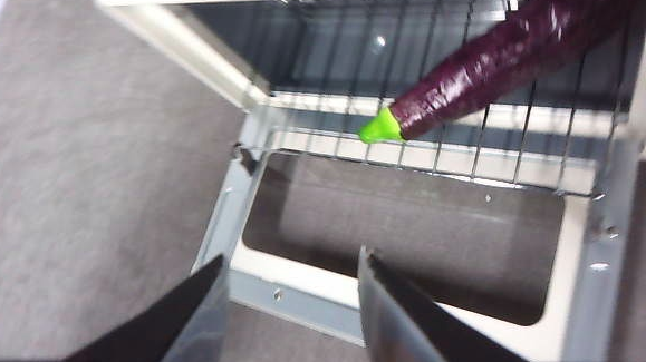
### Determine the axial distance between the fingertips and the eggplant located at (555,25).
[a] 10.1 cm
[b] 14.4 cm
b

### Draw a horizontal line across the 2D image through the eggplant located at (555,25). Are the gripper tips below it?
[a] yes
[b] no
a

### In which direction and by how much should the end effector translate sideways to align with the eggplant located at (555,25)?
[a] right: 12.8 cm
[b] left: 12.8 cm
a

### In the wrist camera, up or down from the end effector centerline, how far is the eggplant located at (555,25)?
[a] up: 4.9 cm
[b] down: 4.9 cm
a

